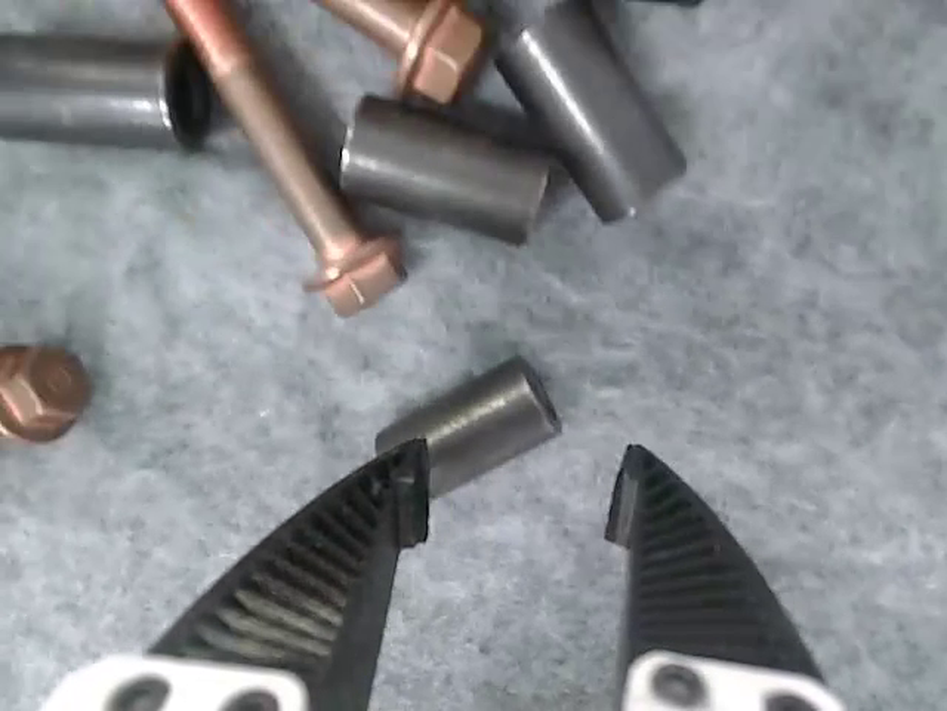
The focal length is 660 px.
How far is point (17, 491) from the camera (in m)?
0.15
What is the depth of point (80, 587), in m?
0.16
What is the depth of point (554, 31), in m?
0.11
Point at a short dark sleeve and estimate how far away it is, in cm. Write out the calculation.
Position in the image: (474, 427)
Edge pixels: (446, 392), (486, 470)
Size in pixels = √((486 − 446)² + (470 − 392)²) = 88 px
Real size ≈ 1.7 cm
Depth = focal length × real size ÷ size in pixels = 660 × 1.7 ÷ 88 = 12.8 cm
